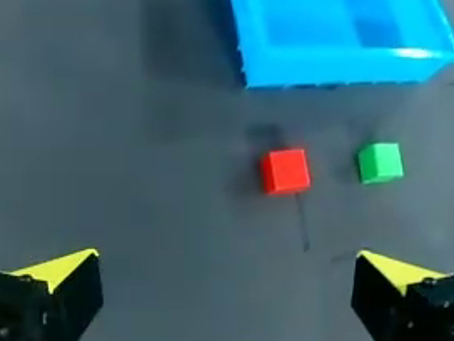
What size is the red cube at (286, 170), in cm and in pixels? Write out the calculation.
Real span ≈ 3.6 cm
Edge pixels: (262, 174), (307, 168)
Span in pixels = √((307 − 262)² + (174 − 168)²) = 45 px
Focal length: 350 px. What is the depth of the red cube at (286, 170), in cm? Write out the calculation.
Depth = focal length × real span ÷ span in pixels = 350 × 3.6 ÷ 45 = 28.0 cm
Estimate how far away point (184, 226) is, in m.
0.268
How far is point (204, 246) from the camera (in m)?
0.265
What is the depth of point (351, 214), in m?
0.295
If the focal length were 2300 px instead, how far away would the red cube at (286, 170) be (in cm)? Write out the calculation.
Depth = focal length × real span ÷ span in pixels = 2300 × 3.6 ÷ 45 = 184.0 cm
